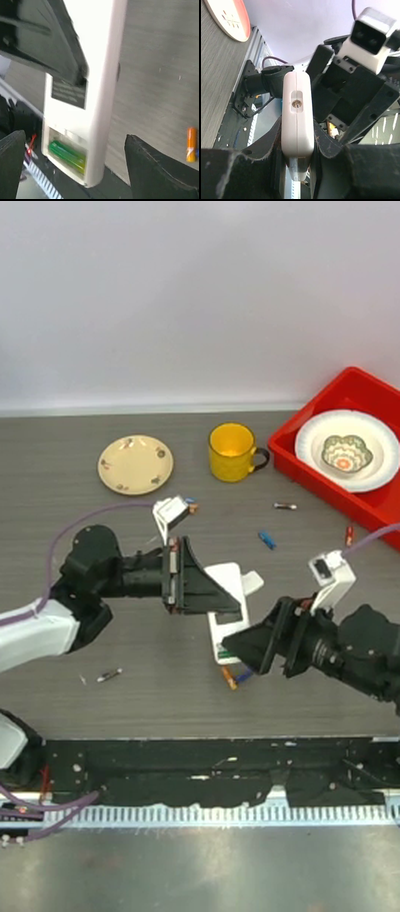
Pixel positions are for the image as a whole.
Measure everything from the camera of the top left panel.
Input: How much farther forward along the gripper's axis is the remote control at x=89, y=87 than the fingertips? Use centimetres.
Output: 1.0 cm.
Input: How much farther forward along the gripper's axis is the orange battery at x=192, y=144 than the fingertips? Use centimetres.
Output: 7.2 cm.
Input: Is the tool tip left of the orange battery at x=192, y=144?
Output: Yes.
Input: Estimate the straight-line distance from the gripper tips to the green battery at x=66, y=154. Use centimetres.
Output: 1.3 cm.
